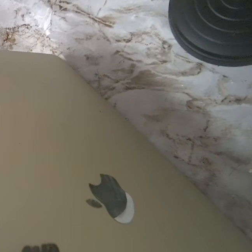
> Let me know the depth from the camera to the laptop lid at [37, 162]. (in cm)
Approx. 13.0 centimeters.
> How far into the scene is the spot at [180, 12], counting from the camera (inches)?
Approx. 10.8 inches.
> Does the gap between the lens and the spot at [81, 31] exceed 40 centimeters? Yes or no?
No.
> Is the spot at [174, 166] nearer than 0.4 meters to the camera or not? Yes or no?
Yes.
